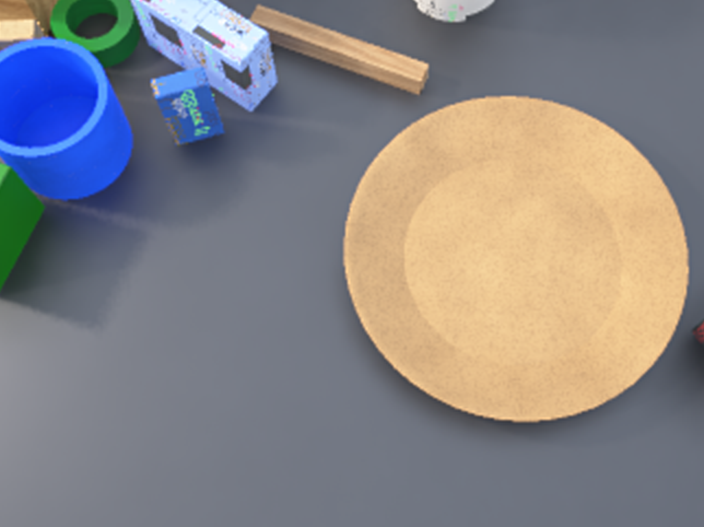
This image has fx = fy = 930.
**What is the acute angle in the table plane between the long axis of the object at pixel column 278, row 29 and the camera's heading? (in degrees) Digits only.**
64

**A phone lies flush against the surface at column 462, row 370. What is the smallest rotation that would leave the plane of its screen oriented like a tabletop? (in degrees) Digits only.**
27

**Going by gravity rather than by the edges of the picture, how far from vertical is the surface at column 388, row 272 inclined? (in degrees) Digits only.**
63

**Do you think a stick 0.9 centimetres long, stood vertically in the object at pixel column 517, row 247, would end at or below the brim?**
yep

